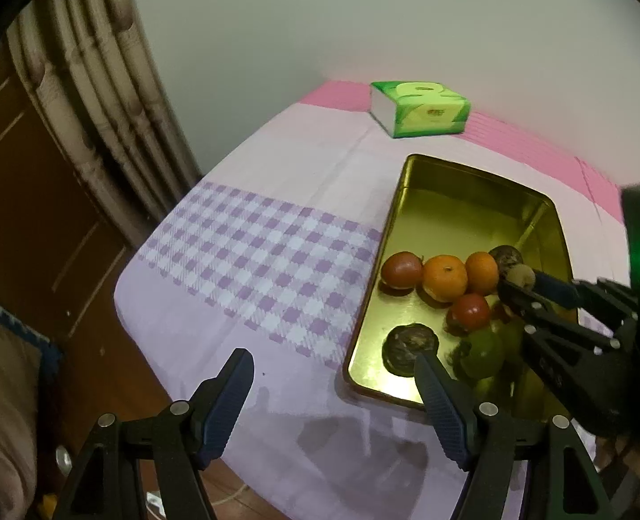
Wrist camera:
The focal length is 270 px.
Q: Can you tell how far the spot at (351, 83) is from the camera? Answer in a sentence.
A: The distance between the lens and the spot at (351, 83) is 50.2cm.
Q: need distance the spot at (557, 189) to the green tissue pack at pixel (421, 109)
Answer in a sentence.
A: The straight-line distance between the spot at (557, 189) and the green tissue pack at pixel (421, 109) is 24.1cm.
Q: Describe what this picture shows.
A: Black robot grippers reach over a cloth-covered table that holds a shiny gold tray of fruit and vegetables and a green and white pack, with a curtain off to the left.
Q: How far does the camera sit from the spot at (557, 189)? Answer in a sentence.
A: The camera sees the spot at (557, 189) at a depth of 29.0cm.
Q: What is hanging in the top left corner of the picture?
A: A curtain.
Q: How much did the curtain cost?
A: Can't tell from the photo.
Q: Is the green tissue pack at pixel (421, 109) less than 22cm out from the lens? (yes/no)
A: no
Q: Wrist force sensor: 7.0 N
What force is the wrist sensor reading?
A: 7.0 N
